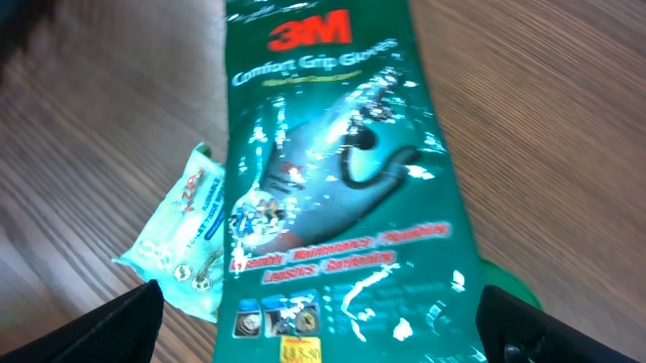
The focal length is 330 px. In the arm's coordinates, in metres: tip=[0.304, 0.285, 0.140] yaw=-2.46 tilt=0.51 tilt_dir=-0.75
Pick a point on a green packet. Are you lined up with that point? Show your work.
Green packet: pixel (355, 273)
Where the gripper would land: (330, 259)
Error right in the picture ≈ 0.013 m
Error up in the picture ≈ -0.006 m
Picture right, in the arm's axes = (cos(yaw), sin(yaw)) = (cos(-2.46), sin(-2.46)) = (-0.777, -0.630)
Picture up, in the arm's axes = (-sin(yaw), cos(yaw)) = (0.630, -0.777)
Move = error right × picture right + error up × picture up = 0.013 × (-0.777, -0.630) + (-0.006) × (0.630, -0.777) = (-0.014, -0.004) m
New position = tip + move = (0.304, 0.285) + (-0.014, -0.004) = (0.290, 0.281) m
Distance to move = √((-0.014)² + (-0.004)²) = 0.015 m
Lined up (within 0.02 m)? 0.015 < 0.02, so yes
